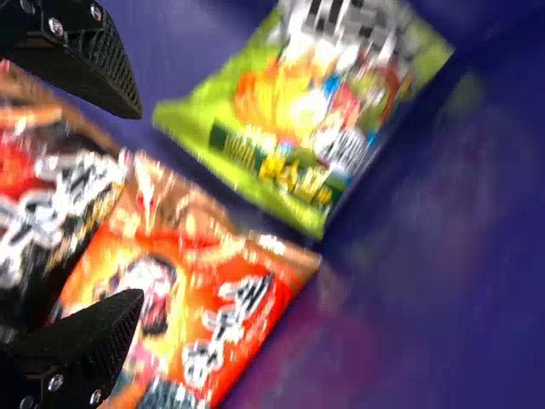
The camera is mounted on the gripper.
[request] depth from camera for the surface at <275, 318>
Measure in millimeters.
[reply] 271
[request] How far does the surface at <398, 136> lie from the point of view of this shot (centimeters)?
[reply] 31.8
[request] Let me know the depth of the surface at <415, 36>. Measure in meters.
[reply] 0.311
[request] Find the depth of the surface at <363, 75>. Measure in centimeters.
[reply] 29.4
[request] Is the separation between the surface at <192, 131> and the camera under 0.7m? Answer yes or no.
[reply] Yes.
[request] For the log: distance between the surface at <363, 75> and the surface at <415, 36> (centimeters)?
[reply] 7.1
